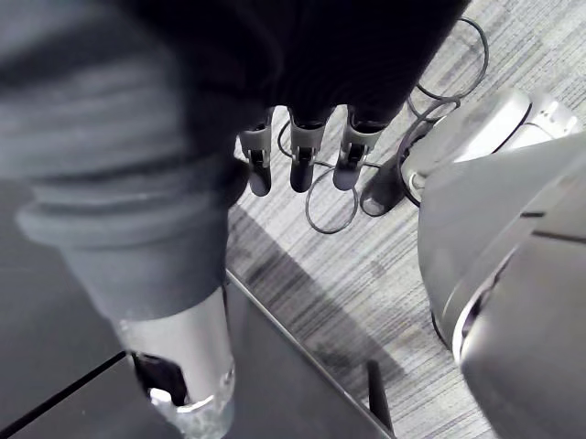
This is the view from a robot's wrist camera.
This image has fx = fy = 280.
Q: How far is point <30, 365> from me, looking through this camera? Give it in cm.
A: From where the picture was taken, point <30, 365> is about 18.1 cm away.
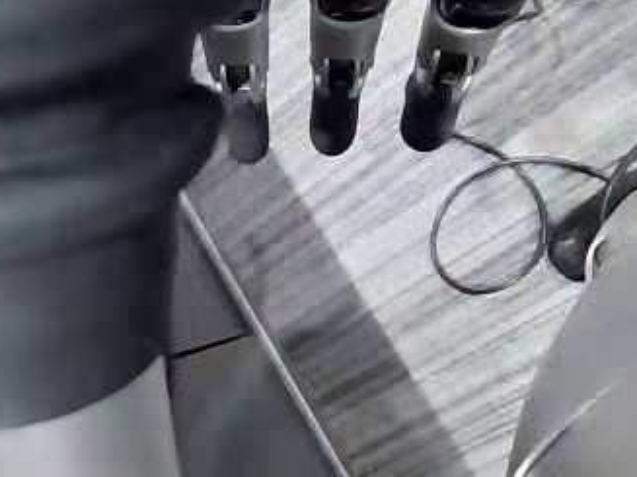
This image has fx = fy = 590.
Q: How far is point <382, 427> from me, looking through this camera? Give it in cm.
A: From where the picture was taken, point <382, 427> is about 66.0 cm away.
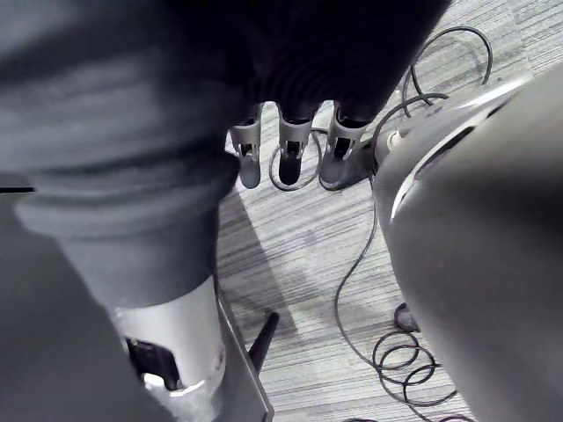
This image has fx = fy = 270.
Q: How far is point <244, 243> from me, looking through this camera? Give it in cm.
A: From where the picture was taken, point <244, 243> is about 64.7 cm away.
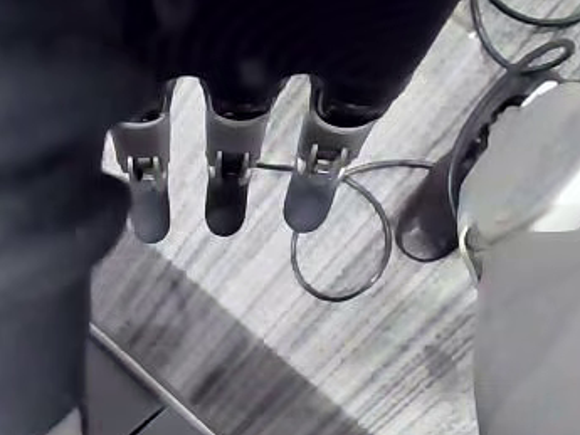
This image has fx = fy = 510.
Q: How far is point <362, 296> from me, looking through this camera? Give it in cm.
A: From where the picture was taken, point <362, 296> is about 59.8 cm away.
